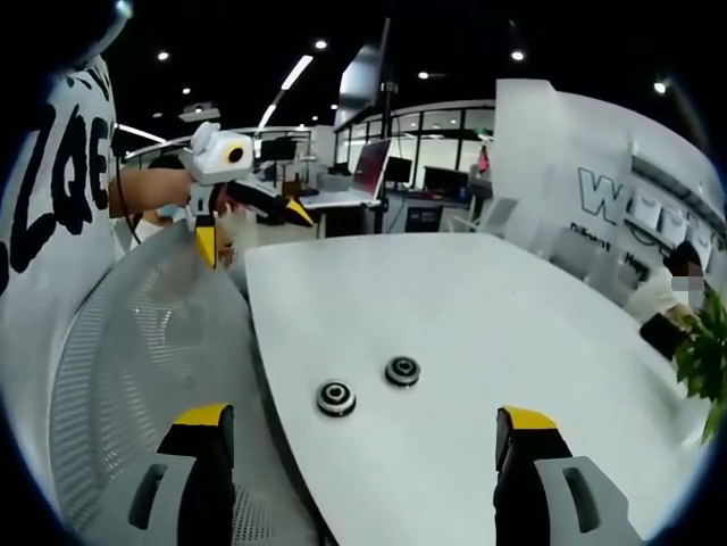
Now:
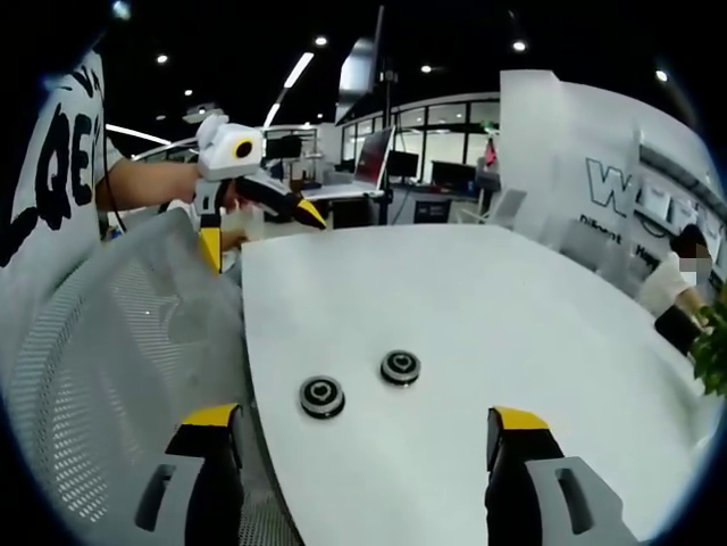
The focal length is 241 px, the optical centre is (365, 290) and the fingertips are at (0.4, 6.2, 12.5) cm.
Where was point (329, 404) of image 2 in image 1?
[343, 405]
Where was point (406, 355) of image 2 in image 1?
[407, 360]
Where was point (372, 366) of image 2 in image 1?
[376, 370]
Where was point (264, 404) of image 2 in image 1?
[281, 404]
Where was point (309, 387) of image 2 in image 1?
[325, 389]
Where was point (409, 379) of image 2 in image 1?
[410, 381]
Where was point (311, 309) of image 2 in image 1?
[317, 317]
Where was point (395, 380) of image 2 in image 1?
[399, 382]
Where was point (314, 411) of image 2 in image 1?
[330, 410]
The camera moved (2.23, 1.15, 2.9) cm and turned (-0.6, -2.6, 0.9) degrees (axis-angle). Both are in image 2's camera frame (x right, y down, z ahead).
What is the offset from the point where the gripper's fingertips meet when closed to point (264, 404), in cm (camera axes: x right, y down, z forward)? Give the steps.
Match in image 1: (281, 404)
Lens distortion: too large to triangulate
Depth ≈ 20.6 cm
Right of the camera ≈ -10.1 cm
Down from the camera ≈ 11.4 cm
From the fingertips = (right, down, depth) − fingertips = (-10.1, 11.4, 20.6) − (0.4, 6.2, 12.5) = (-10.5, 5.2, 8.1) cm
Between the fingers? no
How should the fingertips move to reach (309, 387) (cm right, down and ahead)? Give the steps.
Match in image 1: (325, 389)
Lens distortion: small
Corrected for the turn = (325, 389) rotated by (0.6, 2.6, -0.9) degrees = (338, 386)
Disparity in x = 338 − 309 = 29 px
Pixels from centre = 338 − 365 = -27 px
Depth = (focal length × move right − pixels from centre × move ahead) / disparity = (241 × 2.23 − (-27) × 2.9) / 29 = (537.43 − (-78.3)) / 29 = 615.73 / 29 = 21.2 cm
Right of the camera ≈ -5.3 cm
Down from the camera ≈ 9.2 cm
From the fingertips = (right, down, depth) − fingertips = (-5.3, 9.2, 21.2) − (0.4, 6.2, 12.5) = (-5.7, 3.0, 8.7) cm
Between the fingers? no
